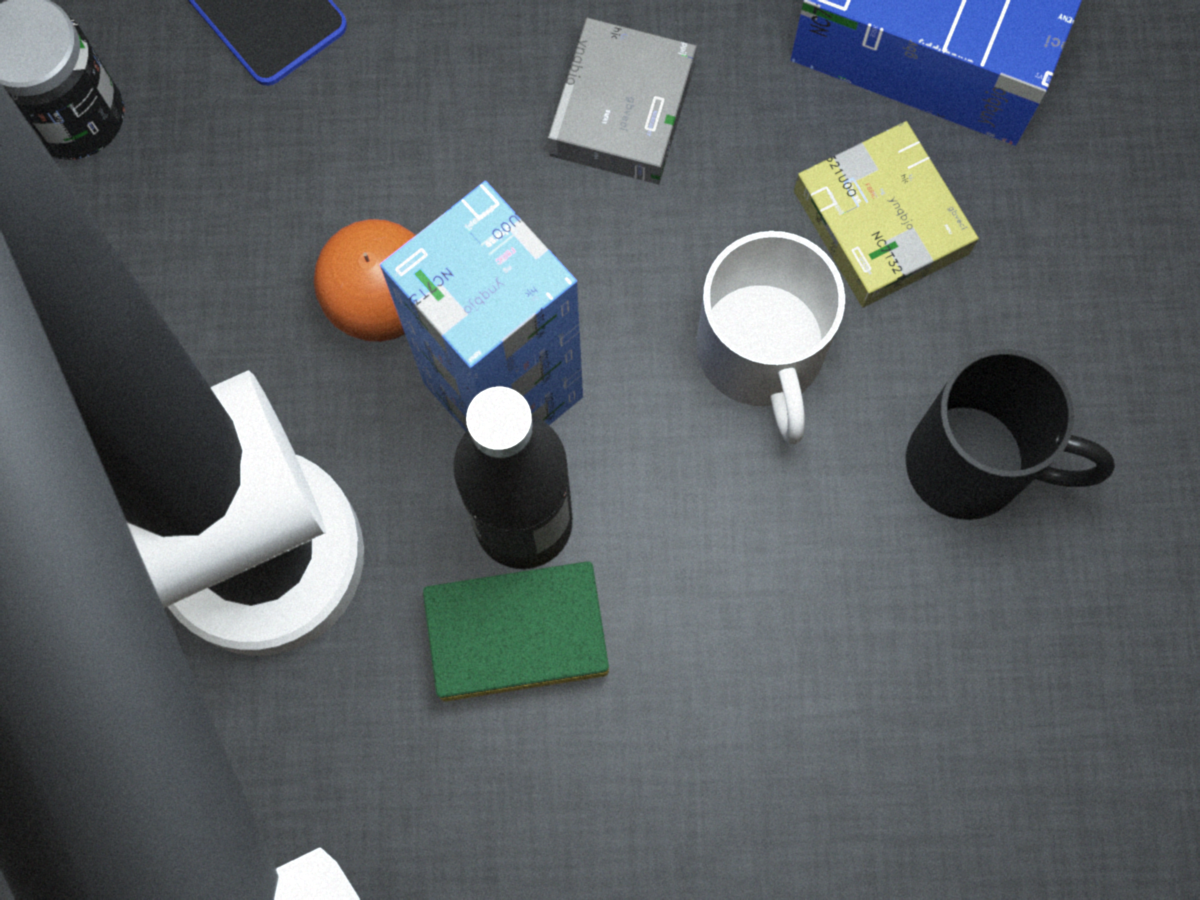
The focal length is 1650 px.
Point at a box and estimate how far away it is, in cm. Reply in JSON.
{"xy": [622, 101], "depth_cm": 104.0}
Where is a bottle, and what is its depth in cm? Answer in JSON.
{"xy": [513, 481], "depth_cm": 83.0}
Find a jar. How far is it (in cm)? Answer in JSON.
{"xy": [57, 79], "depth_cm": 97.3}
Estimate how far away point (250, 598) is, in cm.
93.4
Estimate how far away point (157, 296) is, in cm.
104.0
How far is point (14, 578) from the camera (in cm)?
43.7
